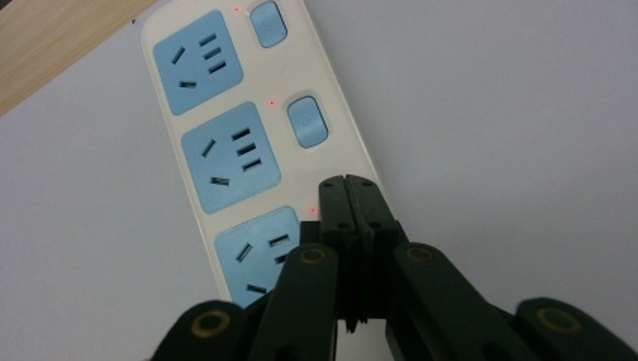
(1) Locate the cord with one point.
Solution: I can't see the cord here.
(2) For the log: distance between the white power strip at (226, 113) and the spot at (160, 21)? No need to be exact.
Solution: 2 inches.
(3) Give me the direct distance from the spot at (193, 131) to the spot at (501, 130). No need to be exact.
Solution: 5 inches.
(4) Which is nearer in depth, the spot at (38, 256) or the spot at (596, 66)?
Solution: The spot at (596, 66).
